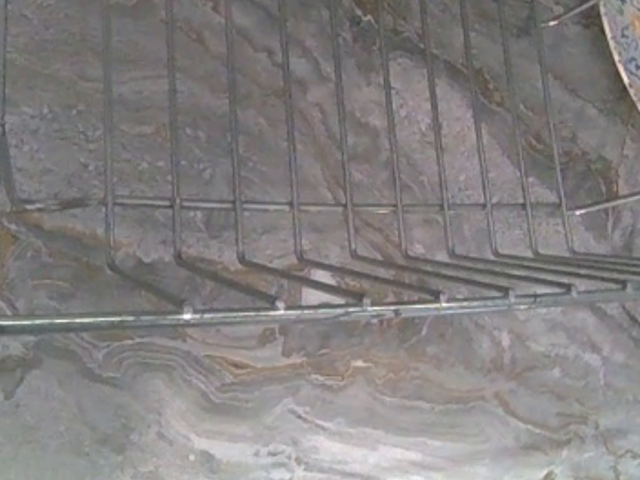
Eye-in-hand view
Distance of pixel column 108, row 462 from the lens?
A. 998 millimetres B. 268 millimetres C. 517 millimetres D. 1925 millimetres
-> B.
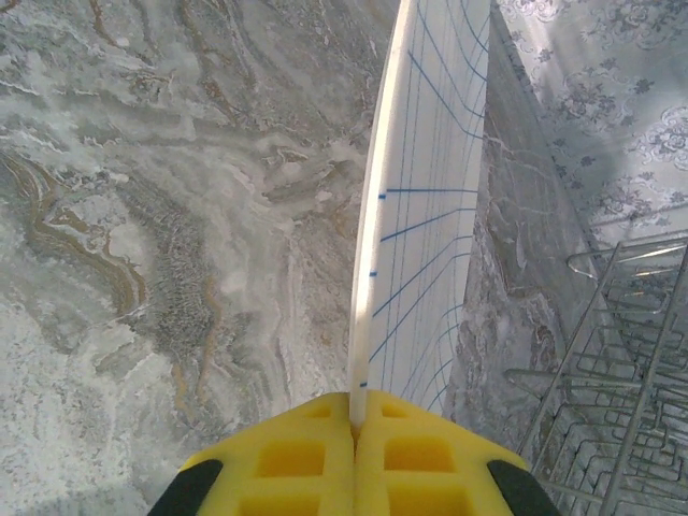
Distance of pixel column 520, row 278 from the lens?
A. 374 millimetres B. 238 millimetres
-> A.
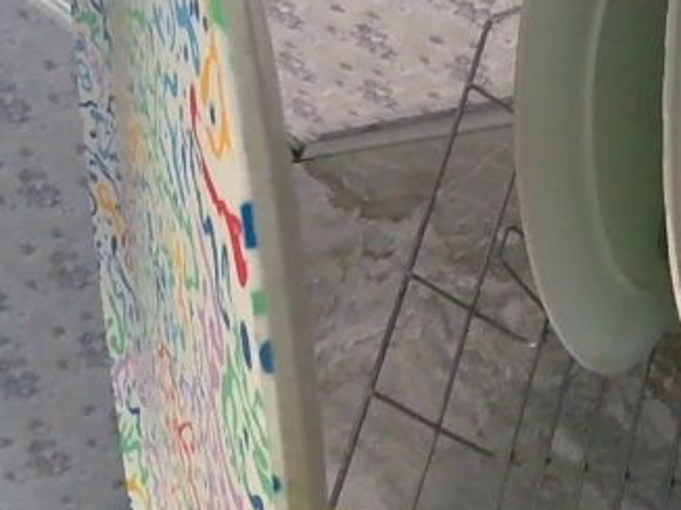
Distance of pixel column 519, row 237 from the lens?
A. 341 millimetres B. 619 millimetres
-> B.
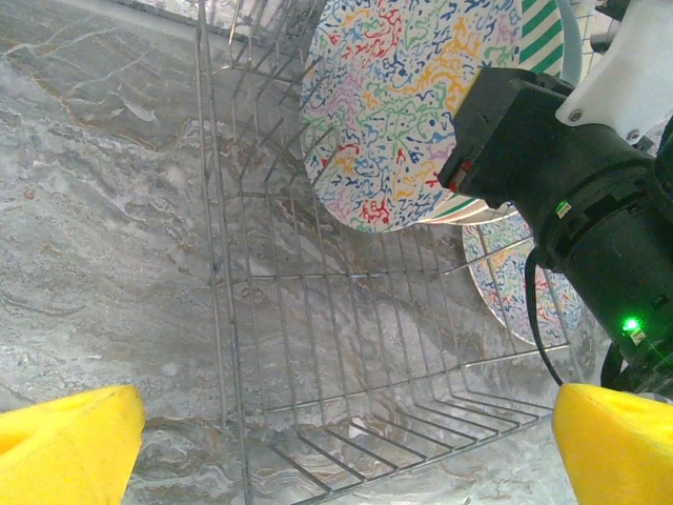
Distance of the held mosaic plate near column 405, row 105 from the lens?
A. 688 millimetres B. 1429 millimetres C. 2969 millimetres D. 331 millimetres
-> D.
